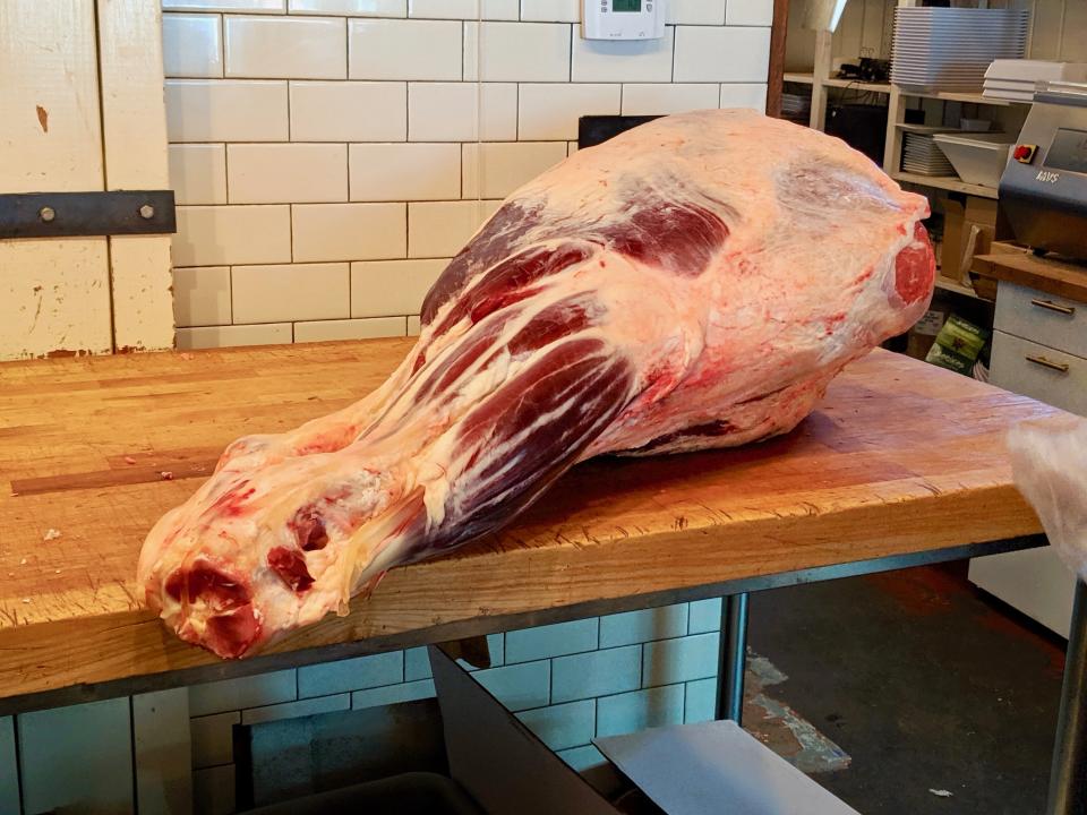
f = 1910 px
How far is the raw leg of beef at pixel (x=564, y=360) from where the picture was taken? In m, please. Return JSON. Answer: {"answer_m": 1.83}
